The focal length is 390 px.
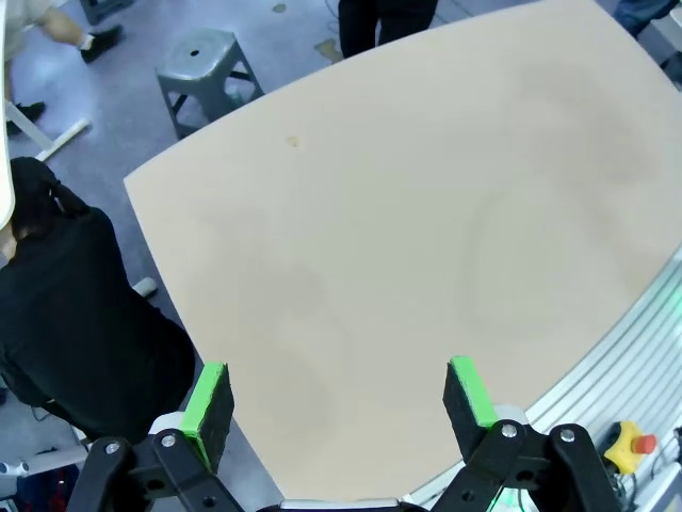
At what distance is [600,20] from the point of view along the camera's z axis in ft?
2.256

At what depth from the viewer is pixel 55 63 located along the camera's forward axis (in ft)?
5.634

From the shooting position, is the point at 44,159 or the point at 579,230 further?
the point at 44,159

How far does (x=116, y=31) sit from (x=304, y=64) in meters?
1.276

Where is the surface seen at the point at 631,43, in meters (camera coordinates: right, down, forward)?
(0.756, -0.567, 0.674)

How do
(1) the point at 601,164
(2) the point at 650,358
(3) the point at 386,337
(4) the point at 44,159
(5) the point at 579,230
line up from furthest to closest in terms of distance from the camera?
(4) the point at 44,159 → (2) the point at 650,358 → (1) the point at 601,164 → (5) the point at 579,230 → (3) the point at 386,337

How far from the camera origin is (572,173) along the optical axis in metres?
0.547

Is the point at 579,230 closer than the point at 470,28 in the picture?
Yes

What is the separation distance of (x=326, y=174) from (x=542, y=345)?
385 millimetres

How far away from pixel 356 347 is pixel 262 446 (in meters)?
0.172

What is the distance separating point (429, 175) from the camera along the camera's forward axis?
0.537 meters

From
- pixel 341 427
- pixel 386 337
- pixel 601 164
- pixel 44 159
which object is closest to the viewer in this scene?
pixel 341 427

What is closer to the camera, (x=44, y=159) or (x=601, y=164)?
(x=601, y=164)

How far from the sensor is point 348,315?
0.482 metres

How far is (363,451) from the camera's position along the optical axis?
0.435 metres

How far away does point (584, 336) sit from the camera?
0.475 meters

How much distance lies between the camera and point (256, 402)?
0.450 m

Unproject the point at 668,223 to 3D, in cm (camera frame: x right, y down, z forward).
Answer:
(61.3, -7.2, 53.0)

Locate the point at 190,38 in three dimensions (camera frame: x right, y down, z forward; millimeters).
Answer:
(-556, -828, 1196)

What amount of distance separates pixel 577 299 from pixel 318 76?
534mm

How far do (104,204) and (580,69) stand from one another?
69.17 inches

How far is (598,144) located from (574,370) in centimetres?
41.2

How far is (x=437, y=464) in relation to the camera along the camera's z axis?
1.412 feet
